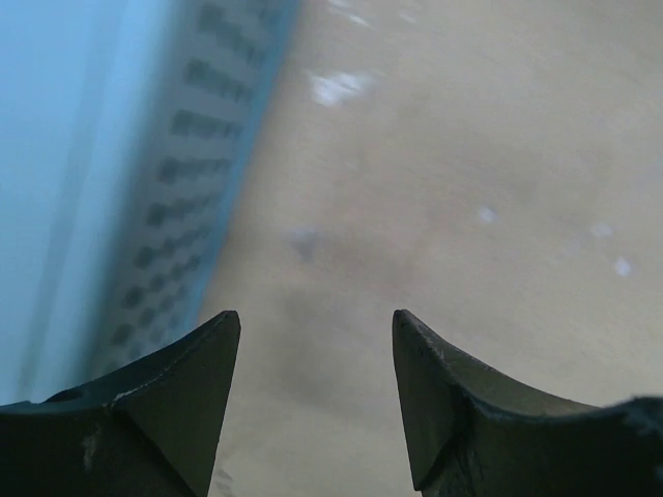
Estimate the camera's range to pixel (450, 439). Give it in centimetres. Round it. Just the number.
8

What's the camera's distance to pixel (233, 251) (centimetres)? Round it. Just the number.
19

At what distance from the camera does pixel (629, 31) appear (centimetres)? Round it. Just the number.
16

